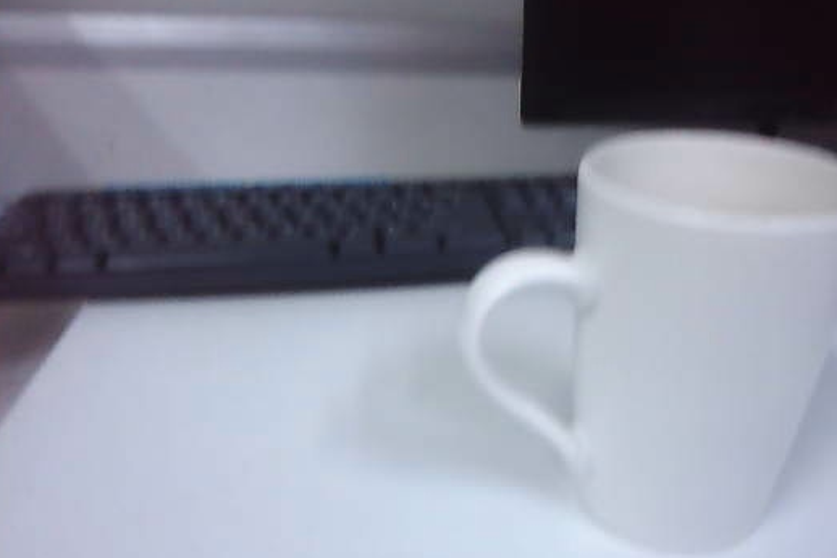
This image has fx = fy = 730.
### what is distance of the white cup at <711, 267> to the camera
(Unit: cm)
18.8 cm

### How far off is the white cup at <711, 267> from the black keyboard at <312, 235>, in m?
0.285 m

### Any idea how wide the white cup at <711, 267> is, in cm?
10.1 cm

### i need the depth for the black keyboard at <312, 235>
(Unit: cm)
41.6 cm

